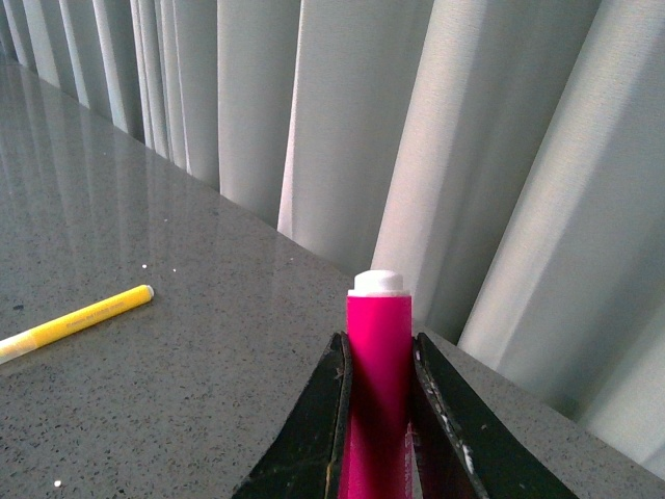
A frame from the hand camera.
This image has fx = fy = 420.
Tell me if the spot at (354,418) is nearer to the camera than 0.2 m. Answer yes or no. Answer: yes
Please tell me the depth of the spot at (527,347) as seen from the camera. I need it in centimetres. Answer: 35.3 cm, roughly.
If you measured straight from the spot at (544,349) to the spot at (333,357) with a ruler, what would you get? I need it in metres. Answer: roughly 0.328 m
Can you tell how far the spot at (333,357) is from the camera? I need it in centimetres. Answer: Looks like 8.7 cm.
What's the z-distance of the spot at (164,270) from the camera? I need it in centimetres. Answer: Looks like 42.3 cm.
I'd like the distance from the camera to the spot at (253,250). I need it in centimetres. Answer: Depth: 47.9 cm.
